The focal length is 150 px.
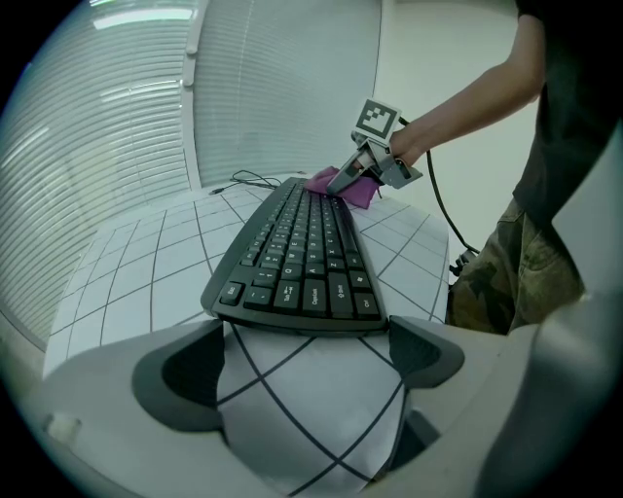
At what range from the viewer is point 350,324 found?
0.283ft

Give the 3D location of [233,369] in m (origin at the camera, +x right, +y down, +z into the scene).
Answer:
(-0.049, 0.075, 0.069)

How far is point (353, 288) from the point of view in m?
0.109

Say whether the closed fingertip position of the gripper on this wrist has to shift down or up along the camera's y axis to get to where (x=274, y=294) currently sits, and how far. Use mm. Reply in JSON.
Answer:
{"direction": "up", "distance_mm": 21}

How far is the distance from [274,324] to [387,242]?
0.641 feet

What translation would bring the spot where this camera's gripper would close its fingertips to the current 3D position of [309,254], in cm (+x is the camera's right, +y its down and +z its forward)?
(-1.1, -4.8, 2.6)

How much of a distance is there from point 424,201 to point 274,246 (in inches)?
37.61

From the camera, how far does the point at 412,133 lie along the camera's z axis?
0.173m

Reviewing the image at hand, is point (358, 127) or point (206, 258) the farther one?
point (358, 127)

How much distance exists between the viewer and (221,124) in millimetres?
354

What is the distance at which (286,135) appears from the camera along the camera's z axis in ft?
1.767

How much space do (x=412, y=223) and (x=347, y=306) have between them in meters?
0.295

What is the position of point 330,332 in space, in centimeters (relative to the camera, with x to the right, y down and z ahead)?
(1.1, 5.2, 8.3)

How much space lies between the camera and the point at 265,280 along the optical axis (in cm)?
10.3

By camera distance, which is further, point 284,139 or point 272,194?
point 284,139

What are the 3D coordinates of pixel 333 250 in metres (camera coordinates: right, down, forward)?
(0.021, 0.002, 0.146)

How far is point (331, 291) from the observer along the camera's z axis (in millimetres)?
104

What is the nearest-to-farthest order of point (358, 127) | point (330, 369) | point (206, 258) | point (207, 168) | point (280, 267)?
point (330, 369) < point (280, 267) < point (206, 258) < point (358, 127) < point (207, 168)

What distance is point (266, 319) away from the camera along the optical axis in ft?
0.269

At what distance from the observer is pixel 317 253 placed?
13.8 cm

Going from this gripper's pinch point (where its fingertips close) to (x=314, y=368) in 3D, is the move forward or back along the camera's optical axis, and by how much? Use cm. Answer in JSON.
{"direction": "back", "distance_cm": 3.4}

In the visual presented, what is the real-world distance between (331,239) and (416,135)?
0.226 metres

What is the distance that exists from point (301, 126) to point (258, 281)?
73.7 cm

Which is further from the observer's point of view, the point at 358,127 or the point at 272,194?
the point at 272,194

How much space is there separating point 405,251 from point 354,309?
14.9cm

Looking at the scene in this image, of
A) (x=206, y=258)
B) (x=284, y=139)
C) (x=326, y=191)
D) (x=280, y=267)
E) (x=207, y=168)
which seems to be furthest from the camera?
(x=284, y=139)

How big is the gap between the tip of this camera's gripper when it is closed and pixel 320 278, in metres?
0.030
